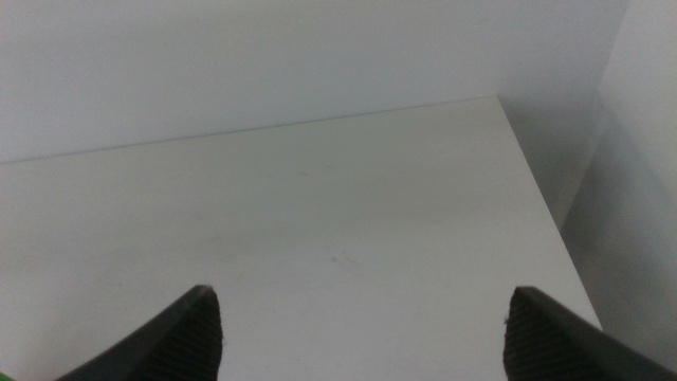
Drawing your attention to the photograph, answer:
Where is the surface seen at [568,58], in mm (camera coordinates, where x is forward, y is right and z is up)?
(595, 294, 166)

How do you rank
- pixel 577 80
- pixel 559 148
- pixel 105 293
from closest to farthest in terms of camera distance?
pixel 105 293 < pixel 577 80 < pixel 559 148

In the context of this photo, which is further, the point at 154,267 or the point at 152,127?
the point at 152,127

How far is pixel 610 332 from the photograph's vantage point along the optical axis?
683 millimetres

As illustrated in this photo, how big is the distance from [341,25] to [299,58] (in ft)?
0.21

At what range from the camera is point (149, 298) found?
1.620 feet

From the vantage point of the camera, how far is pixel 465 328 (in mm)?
432

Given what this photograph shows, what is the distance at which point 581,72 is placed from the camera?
2.003ft

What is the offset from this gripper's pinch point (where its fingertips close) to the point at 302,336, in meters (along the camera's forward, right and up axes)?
(0.327, -0.035, -0.101)

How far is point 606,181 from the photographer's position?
640 mm

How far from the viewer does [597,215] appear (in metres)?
0.68

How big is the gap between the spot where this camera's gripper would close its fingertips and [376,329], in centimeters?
33.8

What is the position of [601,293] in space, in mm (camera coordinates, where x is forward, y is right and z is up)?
(696, 391, -146)

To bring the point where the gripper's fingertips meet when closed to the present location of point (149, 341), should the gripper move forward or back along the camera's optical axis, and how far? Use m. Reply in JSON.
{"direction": "back", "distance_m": 0.032}

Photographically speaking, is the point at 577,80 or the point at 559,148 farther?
the point at 559,148

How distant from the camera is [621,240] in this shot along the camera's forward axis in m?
0.62

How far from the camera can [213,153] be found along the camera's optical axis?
2.055ft

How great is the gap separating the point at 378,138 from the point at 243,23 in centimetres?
21.0

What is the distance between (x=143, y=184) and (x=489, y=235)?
1.372 feet

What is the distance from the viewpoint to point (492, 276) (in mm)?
461

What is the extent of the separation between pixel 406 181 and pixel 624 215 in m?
0.29

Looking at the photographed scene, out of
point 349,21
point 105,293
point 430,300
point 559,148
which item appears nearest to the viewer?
point 430,300

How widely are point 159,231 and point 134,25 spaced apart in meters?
0.23

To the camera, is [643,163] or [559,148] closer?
[643,163]

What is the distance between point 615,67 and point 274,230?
45.5 centimetres

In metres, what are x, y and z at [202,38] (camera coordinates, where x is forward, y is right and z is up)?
(0.549, -0.147, 0.176)

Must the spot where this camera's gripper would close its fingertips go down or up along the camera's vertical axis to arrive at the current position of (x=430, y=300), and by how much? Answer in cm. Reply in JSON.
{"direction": "down", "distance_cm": 7.0}
